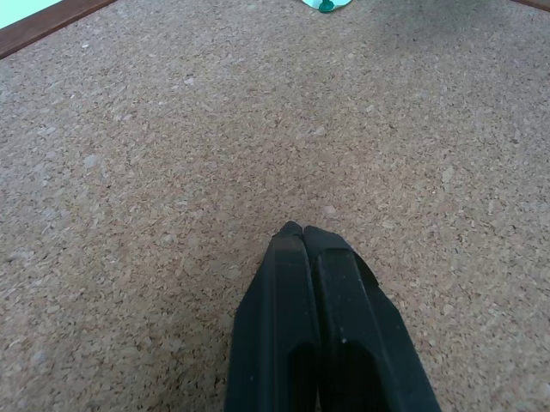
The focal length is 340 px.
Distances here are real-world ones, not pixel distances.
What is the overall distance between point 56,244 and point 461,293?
0.406ft

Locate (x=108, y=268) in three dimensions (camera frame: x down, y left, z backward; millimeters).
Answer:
(18, 50, -101)

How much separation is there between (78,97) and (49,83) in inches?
0.69

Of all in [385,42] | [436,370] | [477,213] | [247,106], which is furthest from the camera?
[385,42]

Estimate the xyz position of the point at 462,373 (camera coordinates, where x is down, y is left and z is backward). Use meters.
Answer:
(0.043, -0.049, -0.088)

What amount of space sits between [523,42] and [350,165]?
0.126 metres

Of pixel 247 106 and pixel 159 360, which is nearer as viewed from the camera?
pixel 159 360

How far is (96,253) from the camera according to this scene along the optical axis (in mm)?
103

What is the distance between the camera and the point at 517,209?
115mm

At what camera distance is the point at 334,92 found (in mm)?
144

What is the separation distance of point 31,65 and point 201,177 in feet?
0.343

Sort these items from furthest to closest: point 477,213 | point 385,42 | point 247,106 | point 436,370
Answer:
1. point 385,42
2. point 247,106
3. point 477,213
4. point 436,370

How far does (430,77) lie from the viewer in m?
0.151

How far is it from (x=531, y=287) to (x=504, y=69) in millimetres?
109

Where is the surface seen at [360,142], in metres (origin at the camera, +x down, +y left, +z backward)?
(-0.025, -0.033, -0.129)

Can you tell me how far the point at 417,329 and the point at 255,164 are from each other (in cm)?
7.4

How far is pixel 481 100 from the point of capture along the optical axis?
144mm

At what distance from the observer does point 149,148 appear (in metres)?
0.126

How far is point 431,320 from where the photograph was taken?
0.095 metres

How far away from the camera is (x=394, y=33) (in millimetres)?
169

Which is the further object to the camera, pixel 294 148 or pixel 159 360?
pixel 294 148

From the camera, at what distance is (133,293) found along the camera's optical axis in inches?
3.83

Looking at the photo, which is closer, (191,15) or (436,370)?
(436,370)
